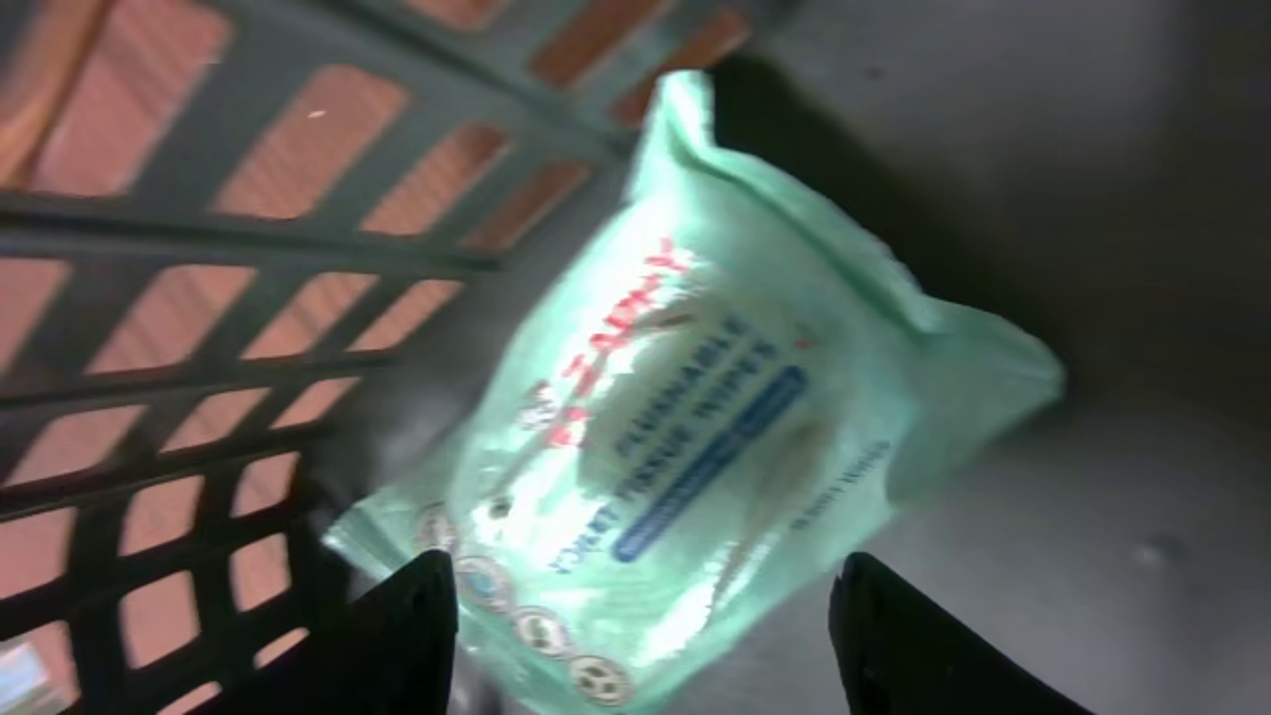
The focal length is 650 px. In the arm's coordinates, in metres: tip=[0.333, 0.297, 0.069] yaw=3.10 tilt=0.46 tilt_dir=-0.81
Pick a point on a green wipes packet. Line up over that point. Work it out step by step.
Green wipes packet: pixel (743, 394)
Where the gripper would land: (676, 529)
Offset right in the image ~ 0.012 m
Offset up in the image ~ 0.026 m
Image right, in the arm's axes = (cos(yaw), sin(yaw)) = (cos(3.10), sin(3.10)) = (-0.999, 0.042)
Image up, in the arm's axes = (-sin(yaw), cos(yaw)) = (-0.042, -0.999)
Move = offset right * image right + offset up * image up = 0.012 * (-0.999, 0.042) + 0.026 * (-0.042, -0.999) = (-0.013, -0.025) m
Goal = tip + move = (0.333, 0.297) + (-0.013, -0.025) = (0.320, 0.272) m
Distance to move = sqrt((-0.013)**2 + (-0.025)**2) = 0.028 m
Lined up before the move (within 0.02 m)? 0.028 >= 0.02, so no
